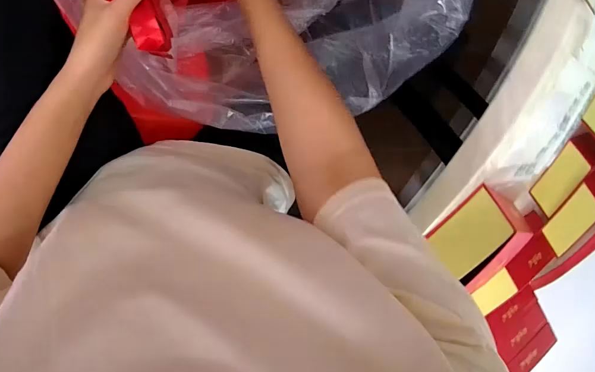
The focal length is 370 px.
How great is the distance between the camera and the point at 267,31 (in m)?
0.355

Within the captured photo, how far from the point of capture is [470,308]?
0.713 feet

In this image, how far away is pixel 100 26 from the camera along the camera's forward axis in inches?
9.60

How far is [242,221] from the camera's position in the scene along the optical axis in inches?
11.04

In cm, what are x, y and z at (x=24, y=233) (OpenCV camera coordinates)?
(-23.6, 5.3, 25.8)

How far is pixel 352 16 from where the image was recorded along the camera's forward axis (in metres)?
0.458

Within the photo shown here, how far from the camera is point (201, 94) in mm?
415

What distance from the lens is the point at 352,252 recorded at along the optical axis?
25.5 centimetres

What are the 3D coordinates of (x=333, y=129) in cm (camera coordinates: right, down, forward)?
(3.3, -5.0, 32.9)

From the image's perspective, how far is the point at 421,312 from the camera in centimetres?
21.3

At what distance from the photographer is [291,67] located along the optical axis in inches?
13.59
